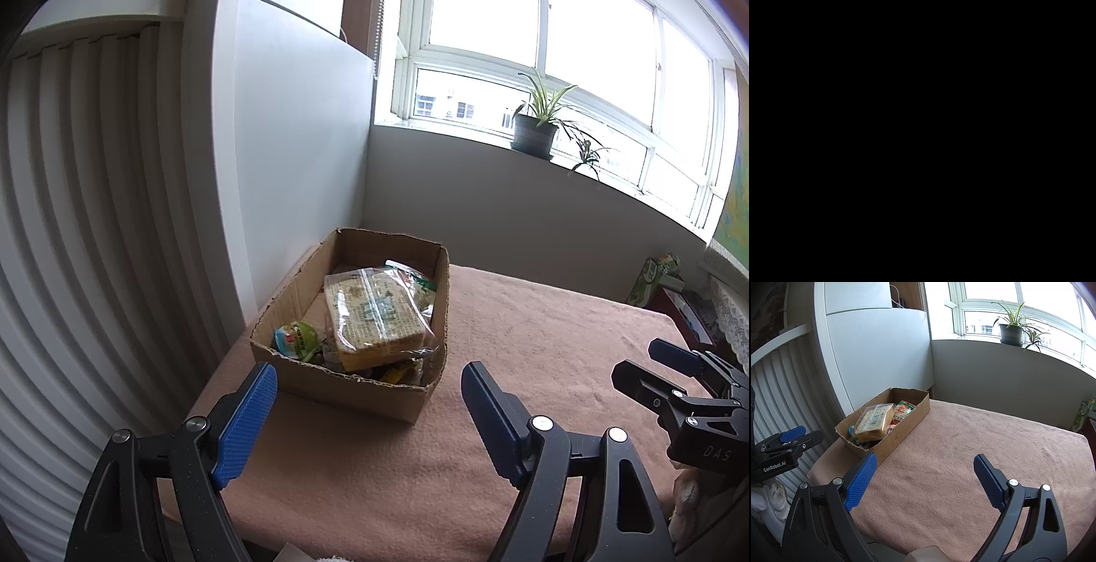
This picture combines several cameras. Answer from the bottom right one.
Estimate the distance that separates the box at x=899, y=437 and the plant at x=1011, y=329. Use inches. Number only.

29.1

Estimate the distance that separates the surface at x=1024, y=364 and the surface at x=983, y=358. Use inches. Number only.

9.9

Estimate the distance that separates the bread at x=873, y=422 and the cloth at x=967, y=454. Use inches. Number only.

8.6

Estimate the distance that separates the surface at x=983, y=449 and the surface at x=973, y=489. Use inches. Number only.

4.1

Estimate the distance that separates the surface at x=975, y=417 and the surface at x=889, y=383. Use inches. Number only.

14.8

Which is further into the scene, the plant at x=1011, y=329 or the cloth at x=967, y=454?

plant

